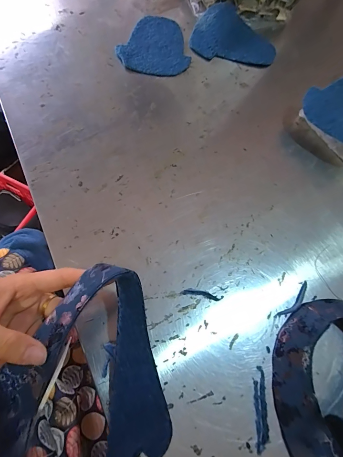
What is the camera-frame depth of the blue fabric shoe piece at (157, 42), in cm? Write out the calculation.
Edge pixels: (117, 57), (190, 57)
Physical span across the line of sight: about 12.9 cm
Apparent span = 190 - 117 = 73 px
Focal length: about 270 px
Depth = focal length * physical span / apparent span = 270 * 12.9 / 73 = 47.7 cm
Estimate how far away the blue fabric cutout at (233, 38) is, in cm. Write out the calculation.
Edge pixels: (189, 46), (274, 47)
Physical span across the line of sight: about 15.4 cm
Apparent span = sqrt((274 - 189)^2 + (47 - 46)^2) = 85 px
Depth = focal length * physical span / apparent span = 270 * 15.4 / 85 = 48.9 cm
